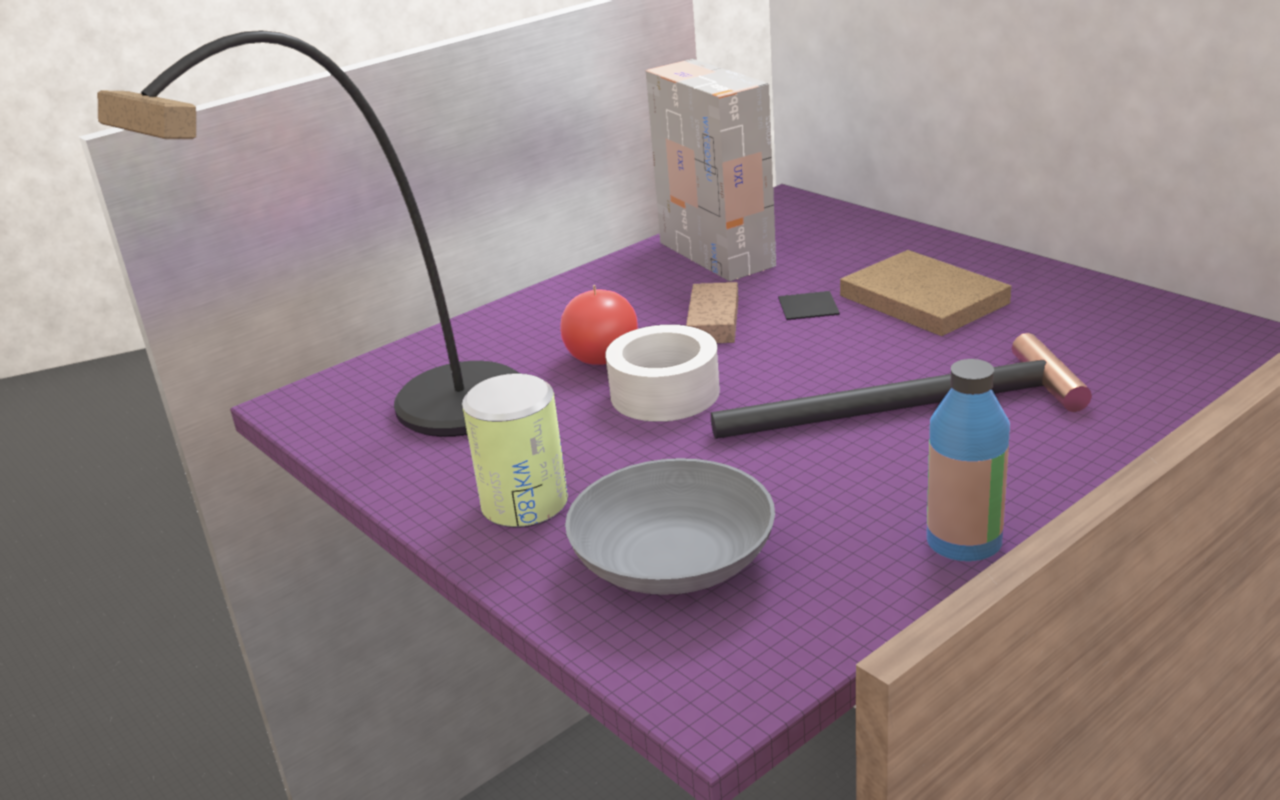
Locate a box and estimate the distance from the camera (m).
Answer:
(713, 166), 1.384 m

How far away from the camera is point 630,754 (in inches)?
78.55

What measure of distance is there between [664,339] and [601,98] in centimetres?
57.2

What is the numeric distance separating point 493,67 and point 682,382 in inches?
23.85

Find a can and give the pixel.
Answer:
(516, 450)

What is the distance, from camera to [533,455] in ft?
3.299

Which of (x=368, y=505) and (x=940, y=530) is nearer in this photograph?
(x=940, y=530)

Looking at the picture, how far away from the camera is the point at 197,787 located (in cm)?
201.6

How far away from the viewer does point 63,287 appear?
3.372m

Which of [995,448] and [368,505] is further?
[368,505]

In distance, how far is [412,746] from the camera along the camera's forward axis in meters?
1.842

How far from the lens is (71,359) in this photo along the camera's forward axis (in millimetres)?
3464

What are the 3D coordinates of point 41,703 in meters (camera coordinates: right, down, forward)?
(-1.069, 0.542, 2.229)

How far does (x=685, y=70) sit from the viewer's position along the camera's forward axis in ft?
4.699

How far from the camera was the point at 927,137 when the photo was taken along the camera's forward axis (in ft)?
4.863

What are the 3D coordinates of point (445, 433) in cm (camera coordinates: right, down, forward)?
(-18.3, 3.1, 117.4)

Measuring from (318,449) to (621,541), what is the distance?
0.348 metres

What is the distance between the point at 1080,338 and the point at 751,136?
1.347 ft

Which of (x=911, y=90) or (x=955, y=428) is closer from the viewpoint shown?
(x=955, y=428)
